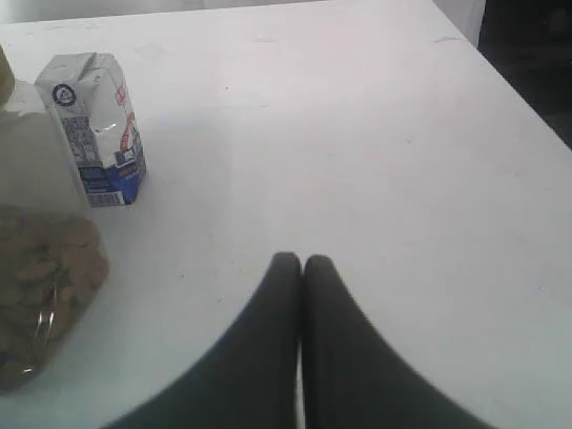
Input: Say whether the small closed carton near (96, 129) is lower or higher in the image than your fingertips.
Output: The small closed carton near (96, 129) is higher in the image.
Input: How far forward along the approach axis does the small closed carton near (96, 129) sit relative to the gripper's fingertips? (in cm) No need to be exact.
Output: That'd be 23 cm.
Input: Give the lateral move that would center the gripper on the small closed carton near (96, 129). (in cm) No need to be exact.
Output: Probably 13 cm left.
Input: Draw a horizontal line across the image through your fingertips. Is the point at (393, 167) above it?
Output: Yes.
